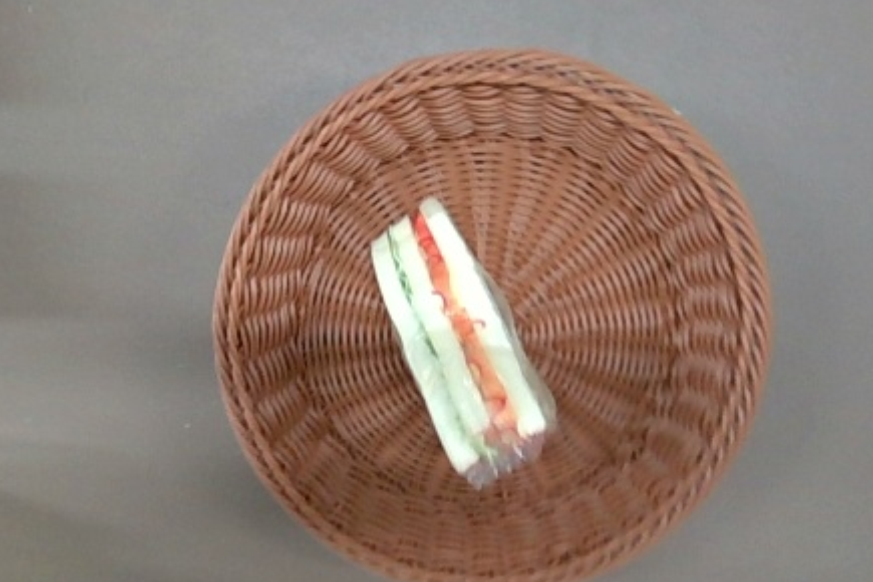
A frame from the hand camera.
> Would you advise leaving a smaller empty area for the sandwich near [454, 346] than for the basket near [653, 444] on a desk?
yes
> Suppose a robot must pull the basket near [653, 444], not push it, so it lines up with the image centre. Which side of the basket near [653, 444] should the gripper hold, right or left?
left
